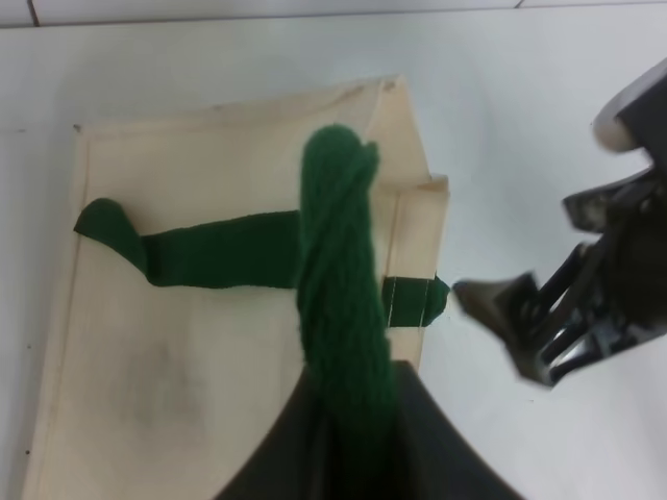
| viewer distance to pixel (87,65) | 444 mm |
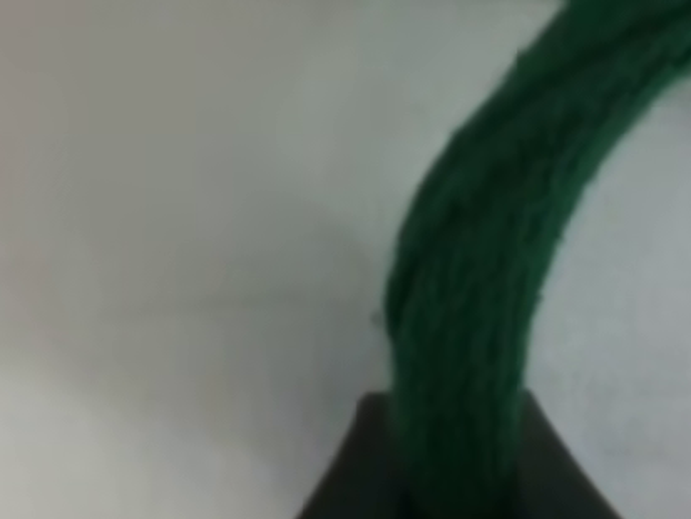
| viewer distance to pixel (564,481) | 99 mm |
